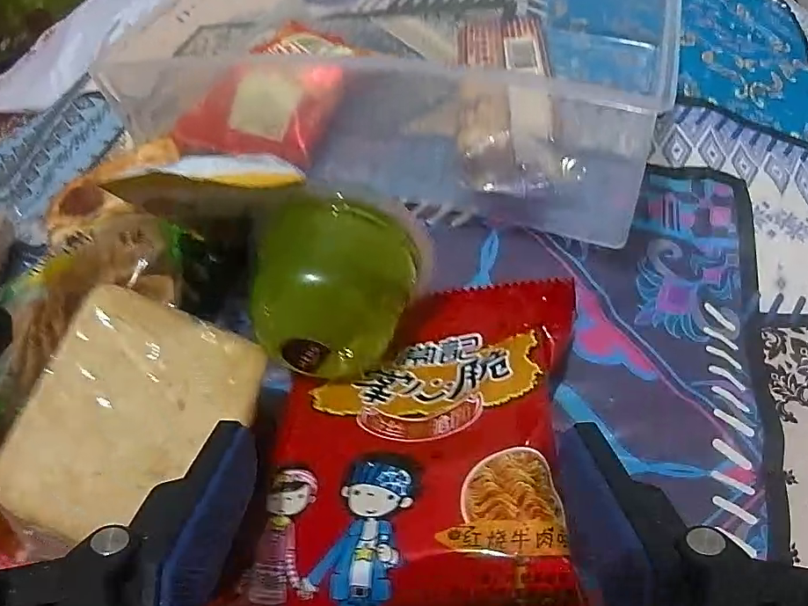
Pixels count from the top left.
The breadth of the green jelly cup is about 4 cm.
In camera coordinates, the red noodle-snack packet at <407, 544> has a depth of 11 cm.
The pale cake block appears at a camera distance of 12 cm.
The red noodle-snack packet at <407, 544> and the pale cake block at <138, 382> are 8 cm apart.
